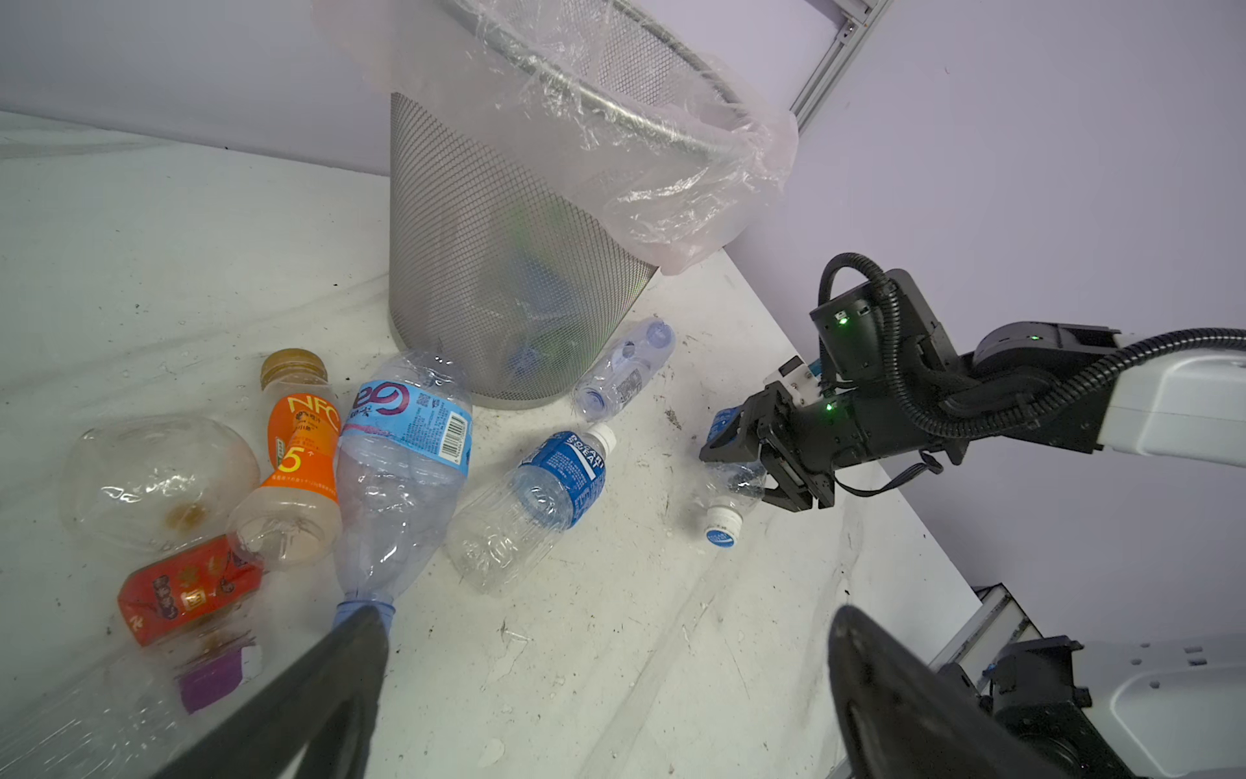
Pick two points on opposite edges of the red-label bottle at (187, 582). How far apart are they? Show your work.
Actual span ≈ 3.3 cm
Opposite edges: (175, 555), (204, 616)
Apparent span = √((204 − 175)² + (616 − 555)²) = 68 px
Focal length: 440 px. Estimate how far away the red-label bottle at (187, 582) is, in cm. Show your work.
Depth = focal length × actual span ÷ apparent span = 440 × 3.3 ÷ 68 = 21.4 cm
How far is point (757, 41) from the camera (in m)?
0.66
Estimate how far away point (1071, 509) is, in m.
0.55
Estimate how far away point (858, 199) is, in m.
0.73
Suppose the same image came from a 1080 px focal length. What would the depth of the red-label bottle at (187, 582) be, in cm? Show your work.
Depth = focal length × actual span ÷ apparent span = 1080 × 3.3 ÷ 68 = 52.4 cm
